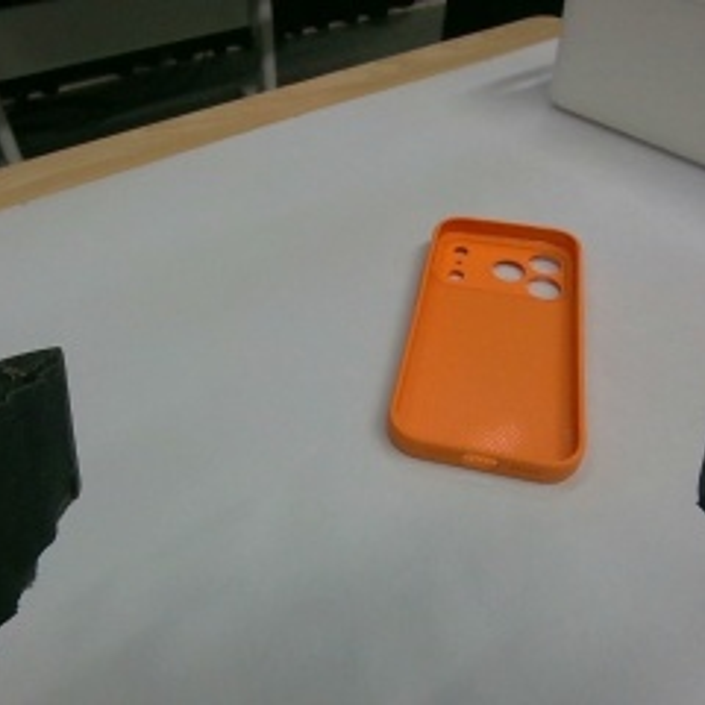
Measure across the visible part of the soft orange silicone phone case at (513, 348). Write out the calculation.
Physical size ≈ 7.6 cm
Opposite edges: (408, 329), (581, 361)
Size in the image = √((581 - 408)² + (361 - 329)²) = 176 px
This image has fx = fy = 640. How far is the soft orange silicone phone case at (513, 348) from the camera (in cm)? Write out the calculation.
Distance = focal length · physical size / size in the image = 640 · 7.6 / 176 = 27.6 cm
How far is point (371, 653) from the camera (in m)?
0.194
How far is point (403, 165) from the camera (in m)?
0.413
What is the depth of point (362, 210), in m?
0.375
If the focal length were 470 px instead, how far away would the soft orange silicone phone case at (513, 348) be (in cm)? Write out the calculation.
Distance = focal length · physical size / size in the image = 470 · 7.6 / 176 = 20.3 cm
